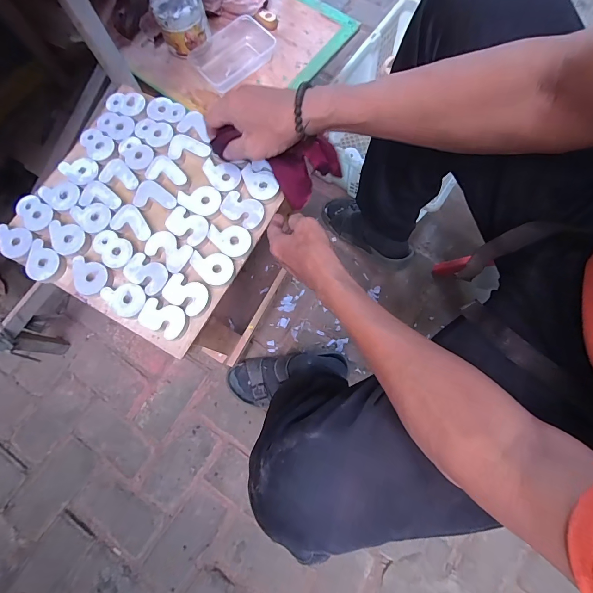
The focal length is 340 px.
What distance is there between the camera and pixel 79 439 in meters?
0.79

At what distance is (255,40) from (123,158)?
465 millimetres

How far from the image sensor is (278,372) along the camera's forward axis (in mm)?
719

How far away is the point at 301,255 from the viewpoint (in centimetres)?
37.7

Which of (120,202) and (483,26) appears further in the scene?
(120,202)

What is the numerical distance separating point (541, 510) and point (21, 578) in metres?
1.02

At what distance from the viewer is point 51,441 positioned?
78.8cm

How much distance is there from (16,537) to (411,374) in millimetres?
967

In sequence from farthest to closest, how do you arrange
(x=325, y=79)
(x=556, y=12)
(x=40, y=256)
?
1. (x=325, y=79)
2. (x=40, y=256)
3. (x=556, y=12)

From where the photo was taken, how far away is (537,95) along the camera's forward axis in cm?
28.7

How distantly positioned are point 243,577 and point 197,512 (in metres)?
0.16

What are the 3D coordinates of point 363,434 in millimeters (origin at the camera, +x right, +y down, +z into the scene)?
(57, 118, 290)

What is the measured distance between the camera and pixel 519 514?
0.723 ft

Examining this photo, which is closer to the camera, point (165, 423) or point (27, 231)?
point (27, 231)

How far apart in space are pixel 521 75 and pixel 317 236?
0.743 ft

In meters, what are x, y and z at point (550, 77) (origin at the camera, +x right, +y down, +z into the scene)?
(0.205, -0.177, 0.273)

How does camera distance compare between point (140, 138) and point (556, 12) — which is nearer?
point (556, 12)

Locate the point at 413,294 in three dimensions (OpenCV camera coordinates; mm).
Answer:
(284, -5, 821)

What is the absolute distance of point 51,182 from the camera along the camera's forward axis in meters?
0.51

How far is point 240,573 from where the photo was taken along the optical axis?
708mm

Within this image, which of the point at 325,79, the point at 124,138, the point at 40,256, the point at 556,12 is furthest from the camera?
the point at 325,79

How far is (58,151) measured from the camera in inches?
28.43

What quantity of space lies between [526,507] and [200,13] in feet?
3.05
